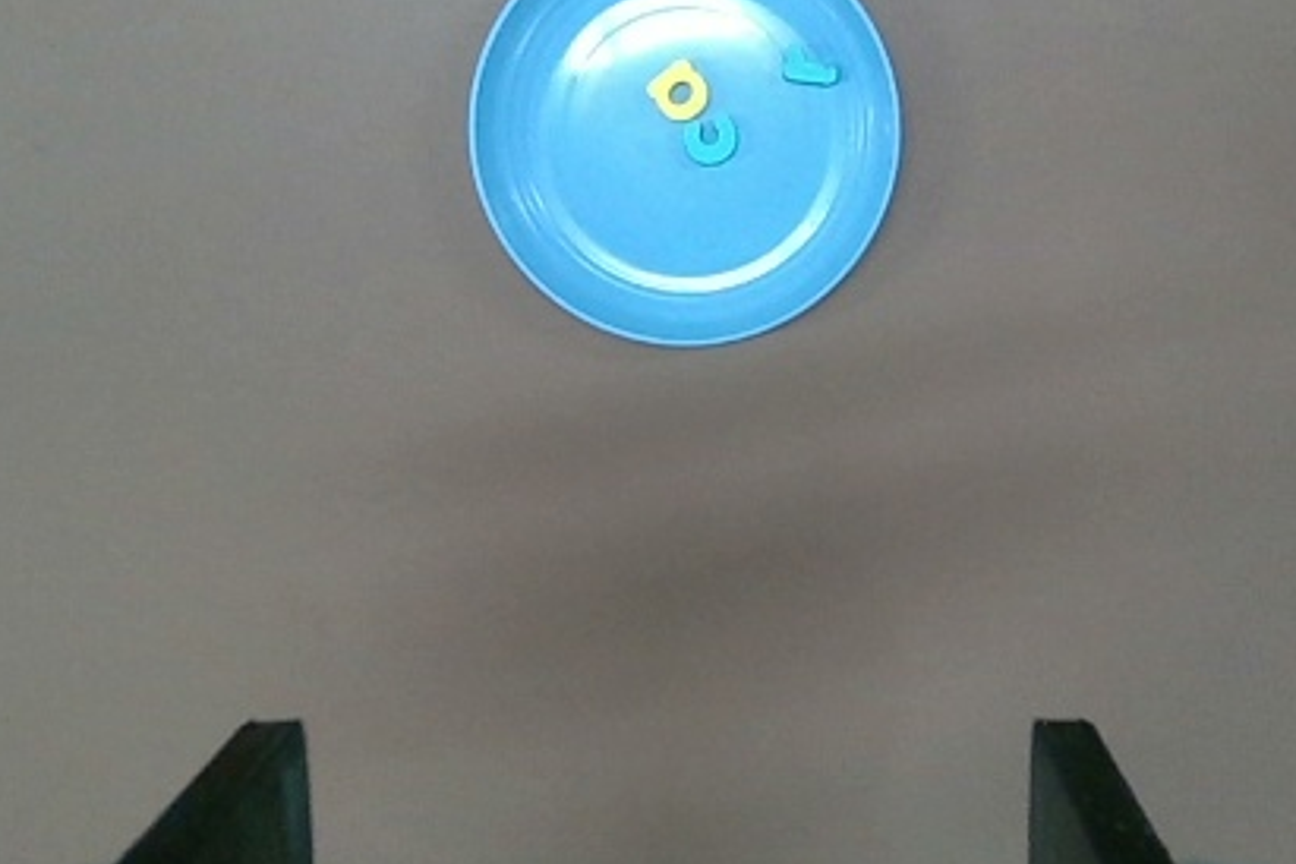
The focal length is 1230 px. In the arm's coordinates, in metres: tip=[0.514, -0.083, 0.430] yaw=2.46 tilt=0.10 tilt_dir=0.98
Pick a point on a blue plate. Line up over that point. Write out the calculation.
Blue plate: pixel (688, 111)
Where the gripper would land: (720, 249)
Offset right in the image ≈ -0.013 m
Offset up in the image ≈ 0.065 m
Image right, in the arm's axes = (cos(yaw), sin(yaw)) = (cos(2.46), sin(2.46)) = (-0.777, 0.630)
Image up, in the arm's axes = (-sin(yaw), cos(yaw)) = (-0.630, -0.777)
Move = offset right × image right + offset up × image up = -0.013 × (-0.777, 0.630) + 0.065 × (-0.630, -0.777) = (-0.031, -0.059) m
Target = tip + move = (0.514, -0.083) + (-0.031, -0.059) = (0.483, -0.142) m
Distance to move = √((-0.031)² + (-0.059)²) = 0.067 m
Lined up before the move (within 0.02 m)? 0.067 ≥ 0.02, so no
